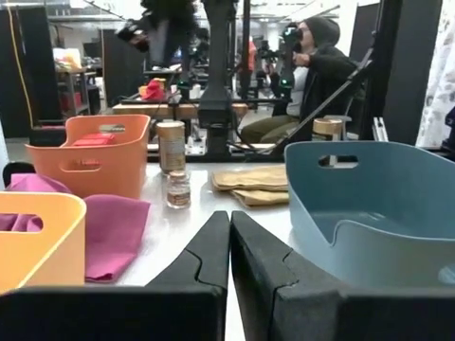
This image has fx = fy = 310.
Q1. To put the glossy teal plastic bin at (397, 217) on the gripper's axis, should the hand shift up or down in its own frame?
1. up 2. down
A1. 2

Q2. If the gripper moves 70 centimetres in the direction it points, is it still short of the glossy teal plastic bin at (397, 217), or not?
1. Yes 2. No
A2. 2

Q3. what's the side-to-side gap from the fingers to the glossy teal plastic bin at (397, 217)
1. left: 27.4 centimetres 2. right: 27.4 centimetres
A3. 2

